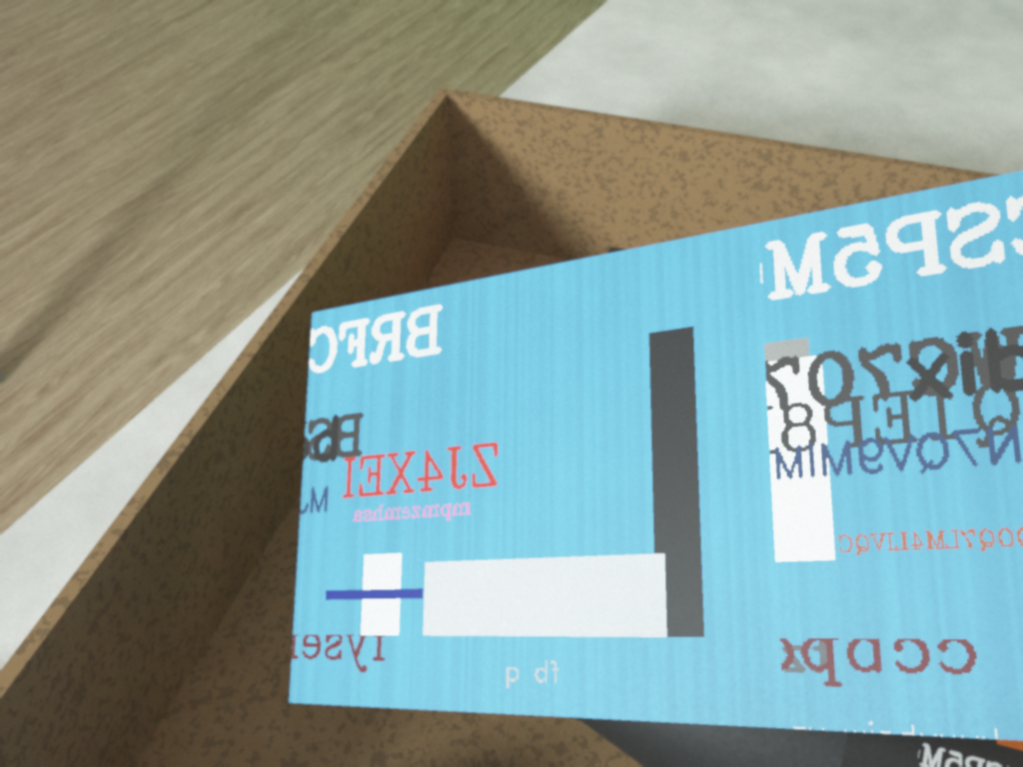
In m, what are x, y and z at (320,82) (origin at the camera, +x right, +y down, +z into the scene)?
(-0.444, -0.699, 2.382)

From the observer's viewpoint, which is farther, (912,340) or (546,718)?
(546,718)

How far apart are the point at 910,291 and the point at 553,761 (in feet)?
0.586

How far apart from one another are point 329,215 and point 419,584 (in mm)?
1850

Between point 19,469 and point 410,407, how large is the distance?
1476 millimetres

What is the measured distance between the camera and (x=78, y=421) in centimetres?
158.4

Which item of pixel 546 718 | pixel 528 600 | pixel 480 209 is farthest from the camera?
pixel 480 209

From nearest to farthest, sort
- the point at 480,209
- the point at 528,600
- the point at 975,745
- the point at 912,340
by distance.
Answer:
1. the point at 912,340
2. the point at 528,600
3. the point at 975,745
4. the point at 480,209

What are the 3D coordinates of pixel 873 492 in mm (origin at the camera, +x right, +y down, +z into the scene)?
(59, 18, 167)

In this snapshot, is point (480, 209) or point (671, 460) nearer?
point (671, 460)

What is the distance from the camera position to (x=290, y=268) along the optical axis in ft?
6.130

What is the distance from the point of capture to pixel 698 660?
0.176 meters

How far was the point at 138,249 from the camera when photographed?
190.9 centimetres

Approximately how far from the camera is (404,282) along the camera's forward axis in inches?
16.54

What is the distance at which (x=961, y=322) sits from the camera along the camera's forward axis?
16.6cm

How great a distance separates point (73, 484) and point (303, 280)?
119 mm

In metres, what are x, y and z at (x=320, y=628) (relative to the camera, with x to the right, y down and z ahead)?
(-0.041, 0.053, 0.220)

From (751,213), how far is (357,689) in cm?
27.6

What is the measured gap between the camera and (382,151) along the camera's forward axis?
2163 mm

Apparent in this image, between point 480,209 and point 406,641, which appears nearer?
point 406,641

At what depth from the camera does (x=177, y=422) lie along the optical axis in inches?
15.34

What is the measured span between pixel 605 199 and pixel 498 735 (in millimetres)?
230

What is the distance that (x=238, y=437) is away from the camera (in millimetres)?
307
